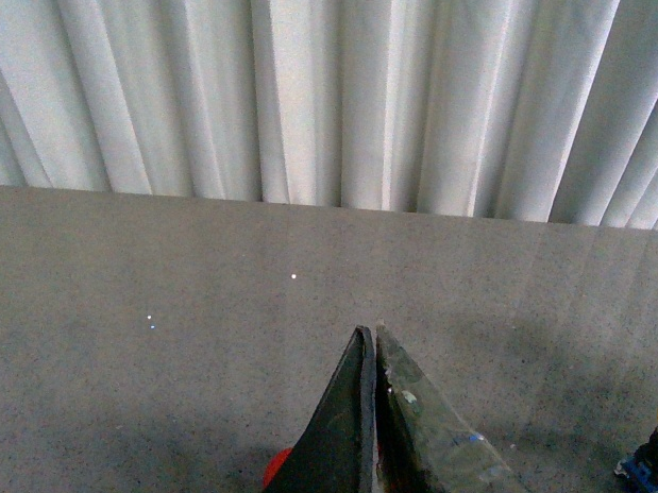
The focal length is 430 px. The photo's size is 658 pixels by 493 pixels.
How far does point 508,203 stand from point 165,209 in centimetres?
56.6

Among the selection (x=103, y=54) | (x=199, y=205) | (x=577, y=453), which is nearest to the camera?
(x=577, y=453)

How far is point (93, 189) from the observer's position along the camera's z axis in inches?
30.25

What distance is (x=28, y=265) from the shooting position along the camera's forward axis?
56.4cm

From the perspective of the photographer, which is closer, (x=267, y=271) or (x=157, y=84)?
(x=267, y=271)

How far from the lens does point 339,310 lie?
486 mm

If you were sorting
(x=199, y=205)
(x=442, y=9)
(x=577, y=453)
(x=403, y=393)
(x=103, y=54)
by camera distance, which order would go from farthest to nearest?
1. (x=199, y=205)
2. (x=103, y=54)
3. (x=442, y=9)
4. (x=577, y=453)
5. (x=403, y=393)

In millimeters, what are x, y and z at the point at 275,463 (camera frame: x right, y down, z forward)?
(-31, 128, 247)

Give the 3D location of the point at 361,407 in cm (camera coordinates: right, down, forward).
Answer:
(0.6, 2.7, 7.0)

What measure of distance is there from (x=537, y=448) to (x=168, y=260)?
47.5 cm

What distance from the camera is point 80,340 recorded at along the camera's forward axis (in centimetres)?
44.4

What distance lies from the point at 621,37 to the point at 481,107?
18.1 cm

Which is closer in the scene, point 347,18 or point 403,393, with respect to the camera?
point 403,393

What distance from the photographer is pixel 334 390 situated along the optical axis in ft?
0.24

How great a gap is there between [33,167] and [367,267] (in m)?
0.60

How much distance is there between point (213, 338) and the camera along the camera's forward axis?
1.464 ft

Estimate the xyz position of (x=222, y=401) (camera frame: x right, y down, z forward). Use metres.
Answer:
(-0.095, 0.138, 0.376)

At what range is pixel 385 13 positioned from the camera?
52.8cm

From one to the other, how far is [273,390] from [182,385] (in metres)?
0.09

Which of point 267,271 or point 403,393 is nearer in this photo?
point 403,393

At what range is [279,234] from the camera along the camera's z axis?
0.64m

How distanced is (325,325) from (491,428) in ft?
0.63

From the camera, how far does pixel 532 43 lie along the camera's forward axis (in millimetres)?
560
